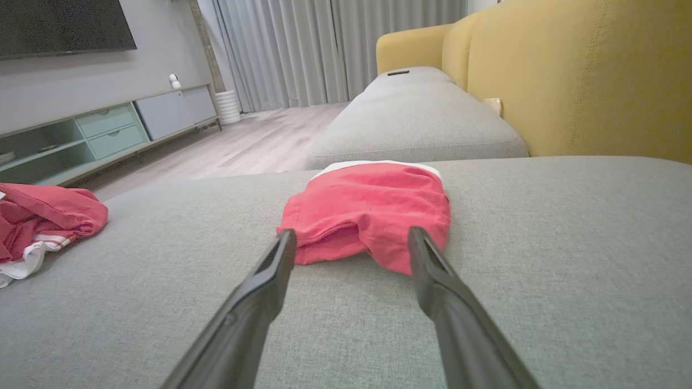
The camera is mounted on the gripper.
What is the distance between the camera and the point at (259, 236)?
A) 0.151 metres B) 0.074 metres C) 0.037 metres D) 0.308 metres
D) 0.308 metres
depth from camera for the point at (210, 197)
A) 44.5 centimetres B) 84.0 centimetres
A) 44.5 centimetres
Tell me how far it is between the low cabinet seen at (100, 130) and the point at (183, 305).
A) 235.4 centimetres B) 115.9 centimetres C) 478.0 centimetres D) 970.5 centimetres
A) 235.4 centimetres
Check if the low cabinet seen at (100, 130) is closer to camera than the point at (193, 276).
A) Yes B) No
B) No
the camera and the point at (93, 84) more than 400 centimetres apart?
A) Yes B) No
B) No
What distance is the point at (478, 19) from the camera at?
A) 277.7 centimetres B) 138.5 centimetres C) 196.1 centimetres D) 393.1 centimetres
B) 138.5 centimetres
